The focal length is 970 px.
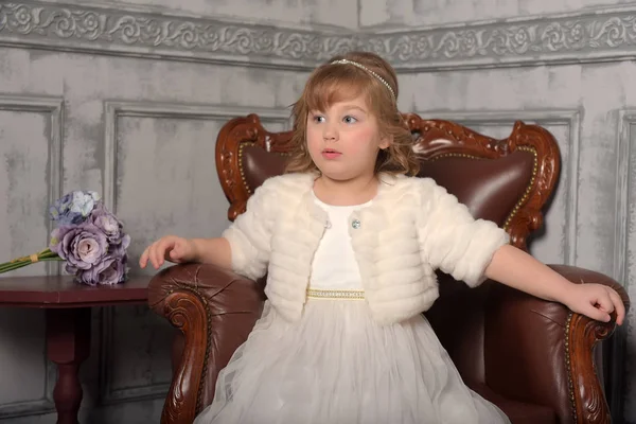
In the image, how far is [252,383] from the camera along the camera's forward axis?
2342 millimetres

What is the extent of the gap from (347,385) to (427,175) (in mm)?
1021

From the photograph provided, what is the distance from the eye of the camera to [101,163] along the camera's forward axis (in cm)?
343

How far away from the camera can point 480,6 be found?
3564 mm

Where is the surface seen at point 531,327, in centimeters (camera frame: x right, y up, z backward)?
(57, -31, -260)

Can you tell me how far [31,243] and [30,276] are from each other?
115 millimetres

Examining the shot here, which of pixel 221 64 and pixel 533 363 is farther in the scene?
pixel 221 64

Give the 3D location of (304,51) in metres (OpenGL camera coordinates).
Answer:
(-0.05, 0.64, -3.87)

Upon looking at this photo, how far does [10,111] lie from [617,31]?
2034mm

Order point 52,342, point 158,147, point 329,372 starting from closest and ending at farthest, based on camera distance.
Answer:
point 329,372, point 52,342, point 158,147

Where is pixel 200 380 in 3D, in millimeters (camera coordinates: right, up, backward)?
(-296, -424, -2439)

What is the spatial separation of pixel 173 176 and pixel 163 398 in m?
0.86

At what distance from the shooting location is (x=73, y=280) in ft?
10.1

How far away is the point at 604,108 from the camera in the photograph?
3219 millimetres

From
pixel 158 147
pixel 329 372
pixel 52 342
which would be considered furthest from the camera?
pixel 158 147

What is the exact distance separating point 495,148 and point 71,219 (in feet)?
4.58

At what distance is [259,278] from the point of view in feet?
9.14

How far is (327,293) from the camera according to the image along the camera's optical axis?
8.28 feet

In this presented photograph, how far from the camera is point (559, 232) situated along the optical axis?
3.34 m

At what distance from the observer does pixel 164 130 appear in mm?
3568

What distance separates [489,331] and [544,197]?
1.67 ft

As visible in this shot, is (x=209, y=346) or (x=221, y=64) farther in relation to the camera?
(x=221, y=64)
